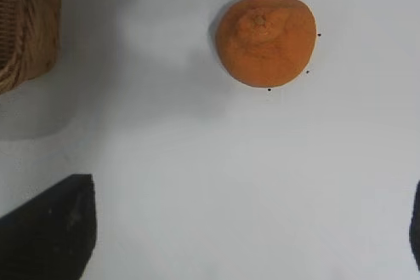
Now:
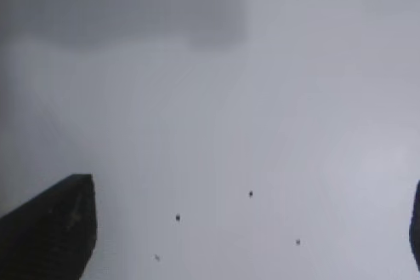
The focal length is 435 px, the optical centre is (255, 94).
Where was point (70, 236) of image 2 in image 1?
on the gripper
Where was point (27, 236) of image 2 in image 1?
on the gripper
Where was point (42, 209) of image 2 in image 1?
on the gripper
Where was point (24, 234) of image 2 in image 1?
on the gripper
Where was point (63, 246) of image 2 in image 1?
on the gripper
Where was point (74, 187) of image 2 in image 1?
on the gripper
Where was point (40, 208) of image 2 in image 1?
on the gripper
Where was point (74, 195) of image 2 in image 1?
on the gripper
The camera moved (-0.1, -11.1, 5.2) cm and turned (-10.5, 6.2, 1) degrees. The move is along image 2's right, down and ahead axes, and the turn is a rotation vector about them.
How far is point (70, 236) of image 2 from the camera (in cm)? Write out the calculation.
Match in image 1: it moves with the camera, so can't triangulate
Depth ≈ 10.5 cm
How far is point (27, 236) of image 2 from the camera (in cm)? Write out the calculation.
Match in image 1: it moves with the camera, so can't triangulate
Depth ≈ 8.7 cm
